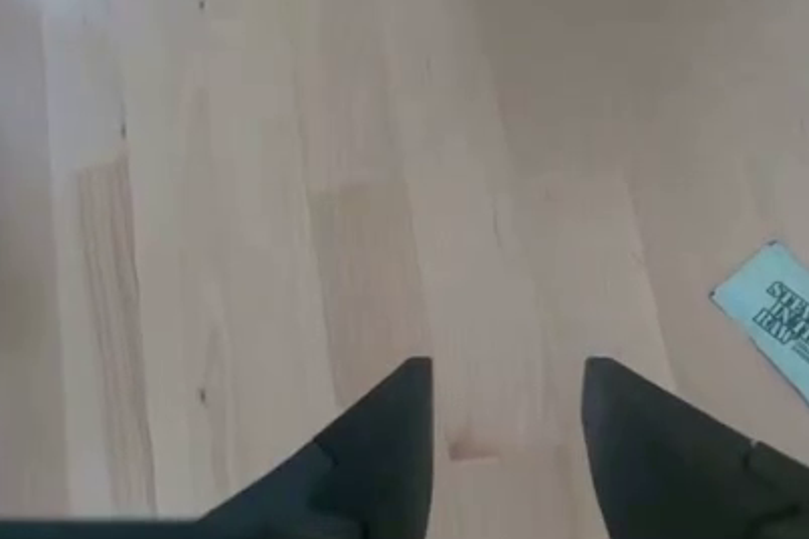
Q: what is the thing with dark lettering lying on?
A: a light wooden surface
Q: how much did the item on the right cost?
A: can't tell that from a photo
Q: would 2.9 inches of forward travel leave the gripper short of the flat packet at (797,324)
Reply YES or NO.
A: YES
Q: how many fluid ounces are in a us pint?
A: 16 fluid ounces
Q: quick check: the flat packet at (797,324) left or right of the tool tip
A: right
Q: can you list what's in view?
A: a pale blue packet, a wooden surface and two dark gripper fingers
